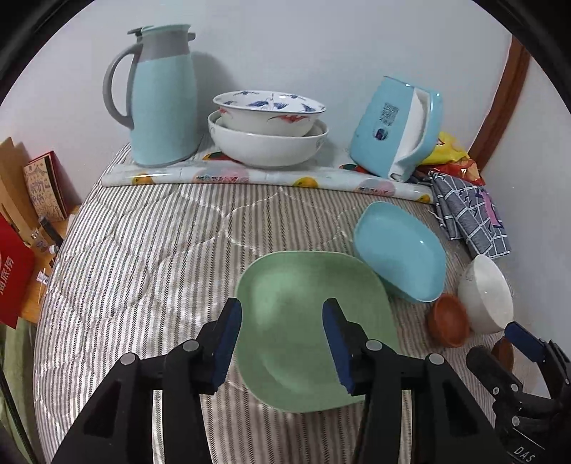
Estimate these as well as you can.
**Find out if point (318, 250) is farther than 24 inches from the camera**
nope

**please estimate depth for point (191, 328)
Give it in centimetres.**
18.3 centimetres

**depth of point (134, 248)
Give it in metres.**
0.219 metres

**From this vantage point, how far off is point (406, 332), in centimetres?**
21.1 centimetres

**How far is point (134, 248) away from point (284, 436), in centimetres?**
25.4 centimetres

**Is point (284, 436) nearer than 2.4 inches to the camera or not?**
nope

